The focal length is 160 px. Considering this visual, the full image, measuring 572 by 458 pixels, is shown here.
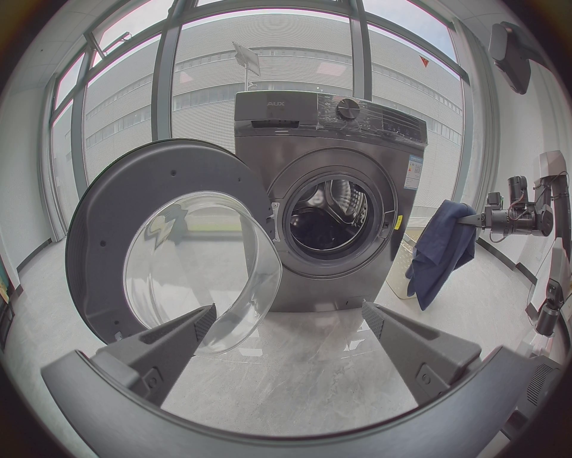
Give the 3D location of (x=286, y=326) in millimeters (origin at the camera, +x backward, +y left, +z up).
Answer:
(-610, -1, -432)

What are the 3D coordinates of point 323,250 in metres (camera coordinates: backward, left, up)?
(-0.595, -0.147, -0.084)

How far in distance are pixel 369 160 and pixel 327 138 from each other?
14.1 cm

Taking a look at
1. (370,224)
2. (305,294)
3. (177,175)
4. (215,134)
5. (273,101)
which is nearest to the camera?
(177,175)

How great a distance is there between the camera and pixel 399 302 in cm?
68.5

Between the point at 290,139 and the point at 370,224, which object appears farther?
the point at 370,224

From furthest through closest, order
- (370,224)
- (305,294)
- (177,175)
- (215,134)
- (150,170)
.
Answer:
(215,134) > (305,294) > (370,224) > (177,175) > (150,170)

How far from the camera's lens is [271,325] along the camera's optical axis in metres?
0.62

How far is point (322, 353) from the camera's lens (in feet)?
1.63

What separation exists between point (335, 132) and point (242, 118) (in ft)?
0.78

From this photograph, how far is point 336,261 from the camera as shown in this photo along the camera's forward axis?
0.54 metres

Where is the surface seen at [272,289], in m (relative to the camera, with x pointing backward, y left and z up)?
(-0.329, 0.030, -0.135)

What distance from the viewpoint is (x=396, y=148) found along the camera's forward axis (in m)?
0.36

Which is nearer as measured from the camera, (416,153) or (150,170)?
(150,170)

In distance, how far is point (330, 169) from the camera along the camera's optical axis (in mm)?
407

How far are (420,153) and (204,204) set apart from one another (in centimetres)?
61.1

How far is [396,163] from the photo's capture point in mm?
383

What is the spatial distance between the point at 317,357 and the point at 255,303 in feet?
1.33

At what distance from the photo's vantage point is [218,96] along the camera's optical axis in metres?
0.85

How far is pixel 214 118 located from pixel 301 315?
54.07 inches

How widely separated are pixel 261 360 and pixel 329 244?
1.739 feet

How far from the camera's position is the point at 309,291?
0.60 metres

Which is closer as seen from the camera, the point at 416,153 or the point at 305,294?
the point at 416,153
